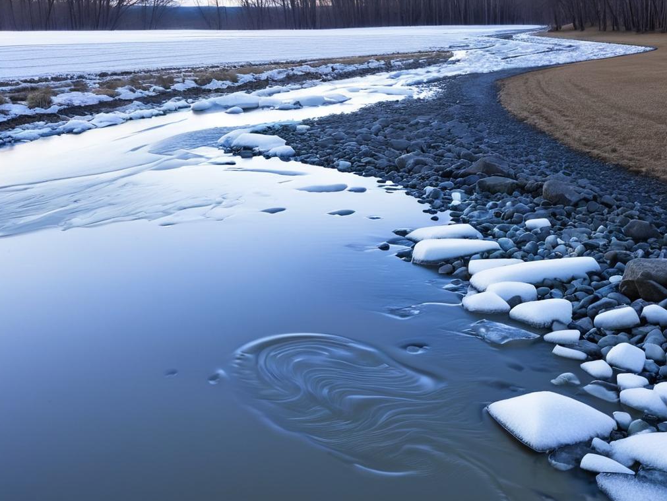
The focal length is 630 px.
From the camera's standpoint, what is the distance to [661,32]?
4446 centimetres

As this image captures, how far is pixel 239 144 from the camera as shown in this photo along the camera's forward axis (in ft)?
33.4

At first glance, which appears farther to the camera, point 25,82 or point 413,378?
point 25,82

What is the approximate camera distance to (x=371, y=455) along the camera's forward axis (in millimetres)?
2935

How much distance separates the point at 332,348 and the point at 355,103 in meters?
12.1

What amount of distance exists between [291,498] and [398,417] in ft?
2.56

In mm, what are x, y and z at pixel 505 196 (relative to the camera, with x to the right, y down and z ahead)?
(1788, -564, 6615)

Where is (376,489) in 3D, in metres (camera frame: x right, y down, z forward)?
(0.18, 1.02, 2.70)

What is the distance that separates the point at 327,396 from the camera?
342cm

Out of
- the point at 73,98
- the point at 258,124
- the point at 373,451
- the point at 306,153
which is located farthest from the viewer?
the point at 73,98

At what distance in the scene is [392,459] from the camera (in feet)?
9.54

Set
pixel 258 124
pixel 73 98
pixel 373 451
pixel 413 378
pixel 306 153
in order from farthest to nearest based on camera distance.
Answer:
pixel 73 98, pixel 258 124, pixel 306 153, pixel 413 378, pixel 373 451

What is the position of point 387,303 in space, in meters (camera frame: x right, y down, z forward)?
(0.38, 0.38, 4.48)

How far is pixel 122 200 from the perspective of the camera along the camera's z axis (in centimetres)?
734

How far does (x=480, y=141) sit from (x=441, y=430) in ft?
22.9

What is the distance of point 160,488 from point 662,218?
4822 mm

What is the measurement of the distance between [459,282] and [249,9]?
3065 inches

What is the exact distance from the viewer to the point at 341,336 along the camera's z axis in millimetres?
4015

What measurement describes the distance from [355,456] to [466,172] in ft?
16.5

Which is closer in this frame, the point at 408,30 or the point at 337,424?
the point at 337,424

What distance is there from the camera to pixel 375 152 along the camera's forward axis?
30.1 ft

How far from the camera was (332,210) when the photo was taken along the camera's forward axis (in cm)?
683

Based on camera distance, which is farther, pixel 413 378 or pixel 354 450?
pixel 413 378
